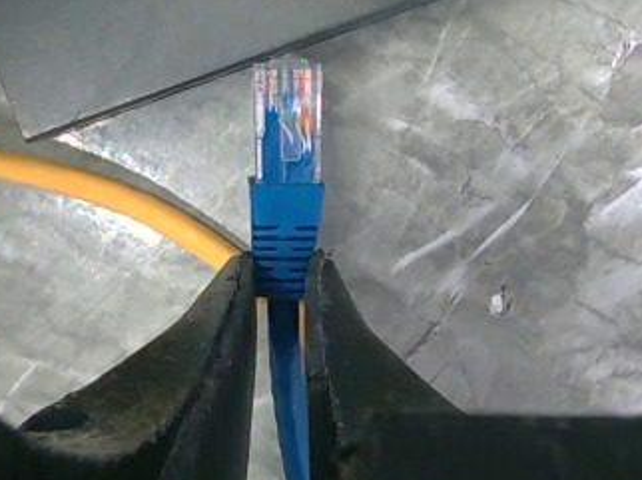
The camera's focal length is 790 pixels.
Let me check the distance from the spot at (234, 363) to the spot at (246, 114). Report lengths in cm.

Approx. 7.5cm

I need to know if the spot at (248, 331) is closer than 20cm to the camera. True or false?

True

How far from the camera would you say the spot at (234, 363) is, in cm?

Approx. 9.3cm

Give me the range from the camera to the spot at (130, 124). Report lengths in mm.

Approx. 158mm

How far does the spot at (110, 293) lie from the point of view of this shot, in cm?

Approx. 16.7cm

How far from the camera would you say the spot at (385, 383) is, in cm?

Approx. 8.7cm

